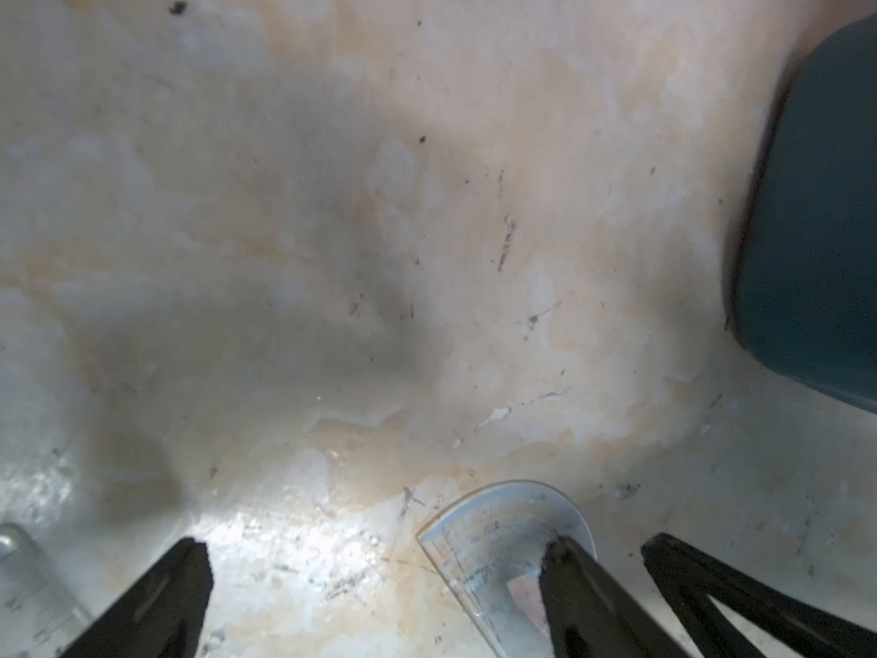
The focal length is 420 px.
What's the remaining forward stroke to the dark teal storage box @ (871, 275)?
7.0cm
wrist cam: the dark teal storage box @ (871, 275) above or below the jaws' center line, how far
up 3.6cm
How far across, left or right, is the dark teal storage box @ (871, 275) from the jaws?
right 16.5cm
